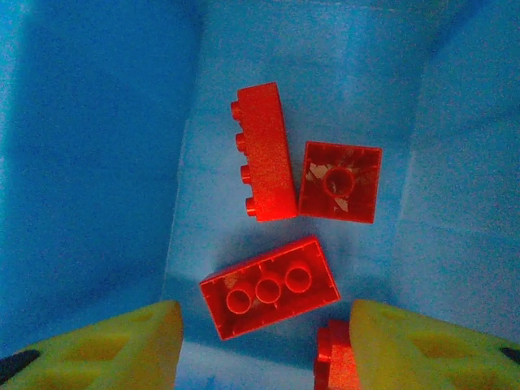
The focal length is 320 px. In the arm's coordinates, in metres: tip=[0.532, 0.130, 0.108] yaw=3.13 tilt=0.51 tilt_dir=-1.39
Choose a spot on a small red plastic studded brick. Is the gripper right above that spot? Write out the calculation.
Small red plastic studded brick: pixel (340, 179)
Going straight down, the gripper lands at: (279, 273)
Error right in the image ≈ 0.027 m
Error up in the image ≈ 0.044 m
Image right, in the arm's axes = (cos(yaw), sin(yaw)) = (cos(3.13), sin(3.13)) = (-1.000, 0.012)
Image up, in the arm's axes = (-sin(yaw), cos(yaw)) = (-0.012, -1.000)
Move = error right · image right + error up · image up = 0.027 · (-1.000, 0.012) + 0.044 · (-0.012, -1.000) = (-0.028, -0.044) m
Target = tip + move = (0.532, 0.130) + (-0.028, -0.044) = (0.504, 0.086) m
Distance to move = √((-0.028)² + (-0.044)²) = 0.052 m
Lined up (within 0.02 m)? 0.052 ≥ 0.02, so no
